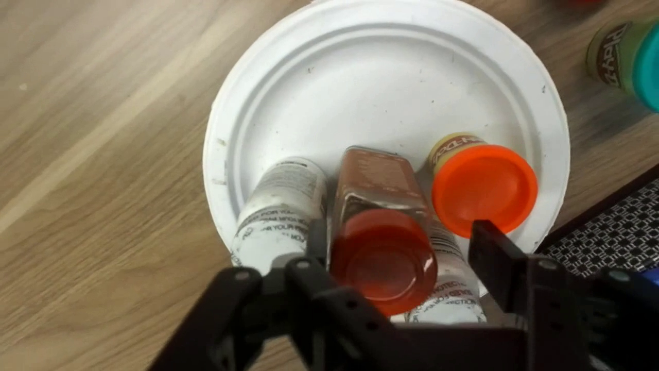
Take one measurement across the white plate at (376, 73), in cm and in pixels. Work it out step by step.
Physical size ≈ 20.1 cm
Opposite edges: (210, 117), (567, 128)
Apparent size = √((567 - 210)² + (128 - 117)²) = 357 px
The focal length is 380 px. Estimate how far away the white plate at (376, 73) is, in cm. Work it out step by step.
Depth = focal length × physical size / apparent size = 380 × 20.1 / 357 = 21.4 cm
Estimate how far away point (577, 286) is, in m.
0.118
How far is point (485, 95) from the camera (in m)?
0.219
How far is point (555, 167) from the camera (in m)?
0.218
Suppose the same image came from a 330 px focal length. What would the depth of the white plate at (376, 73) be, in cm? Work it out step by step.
Depth = focal length × physical size / apparent size = 330 × 20.1 / 357 = 18.6 cm
